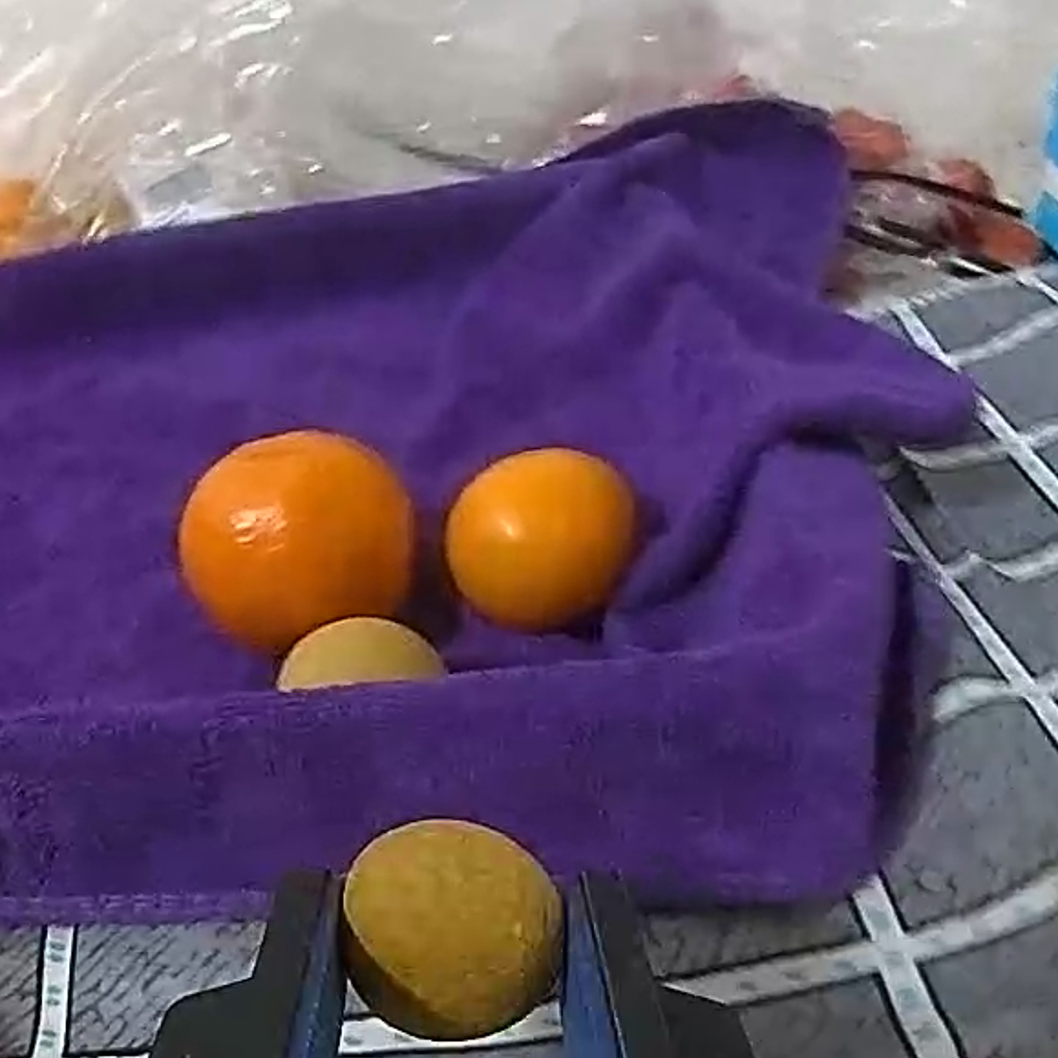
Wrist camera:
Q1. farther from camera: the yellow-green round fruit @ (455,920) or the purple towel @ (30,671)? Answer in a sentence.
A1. Of the yellow-green round fruit @ (455,920) and the purple towel @ (30,671), the more distant from the viewpoint is the purple towel.

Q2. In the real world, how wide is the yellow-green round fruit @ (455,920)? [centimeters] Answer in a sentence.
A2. Side to side, the width of the yellow-green round fruit @ (455,920) is about 2 cm.

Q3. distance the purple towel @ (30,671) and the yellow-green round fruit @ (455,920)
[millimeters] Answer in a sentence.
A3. The yellow-green round fruit @ (455,920) lies at a distance from the purple towel @ (30,671) of about 140 mm.

